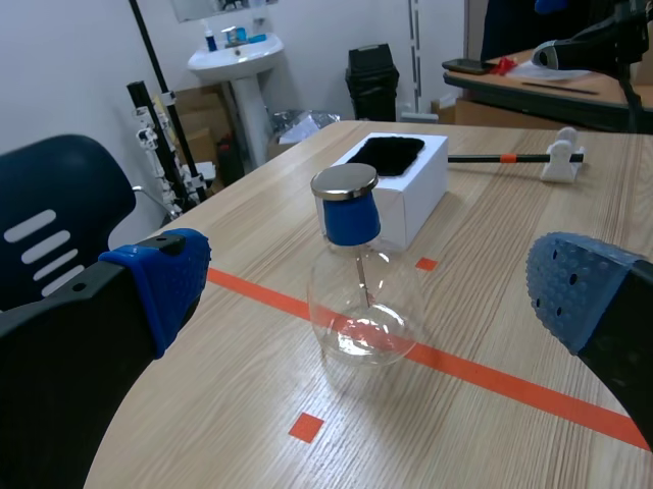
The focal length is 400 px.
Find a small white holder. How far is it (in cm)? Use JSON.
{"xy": [558, 170], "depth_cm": 51.6}
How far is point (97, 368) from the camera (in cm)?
7.7
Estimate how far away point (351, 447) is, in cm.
27.5
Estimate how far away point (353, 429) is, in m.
0.29
